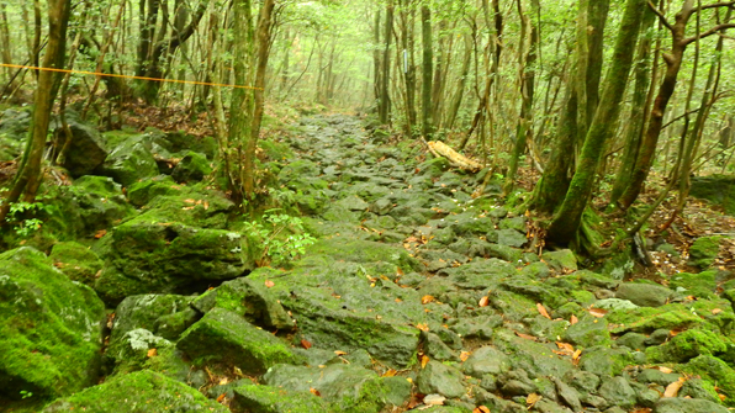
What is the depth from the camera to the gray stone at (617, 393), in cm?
362.7
